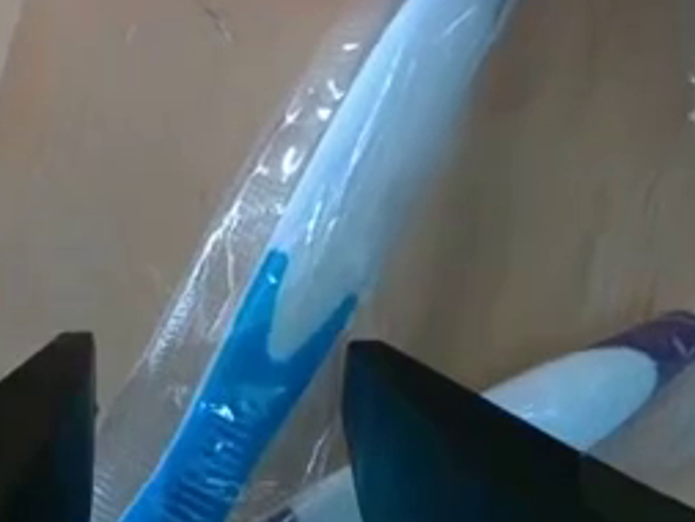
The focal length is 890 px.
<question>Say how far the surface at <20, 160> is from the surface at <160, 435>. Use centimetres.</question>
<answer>~4.2cm</answer>
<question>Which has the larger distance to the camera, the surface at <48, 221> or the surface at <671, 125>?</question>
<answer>the surface at <671, 125></answer>
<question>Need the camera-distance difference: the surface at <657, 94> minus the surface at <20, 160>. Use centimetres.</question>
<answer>~2.1cm</answer>
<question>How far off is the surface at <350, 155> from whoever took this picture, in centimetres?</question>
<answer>~12.0cm</answer>
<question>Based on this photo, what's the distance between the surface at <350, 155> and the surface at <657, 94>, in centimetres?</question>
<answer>~4.7cm</answer>
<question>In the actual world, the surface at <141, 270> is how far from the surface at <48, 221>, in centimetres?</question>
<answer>~1.5cm</answer>
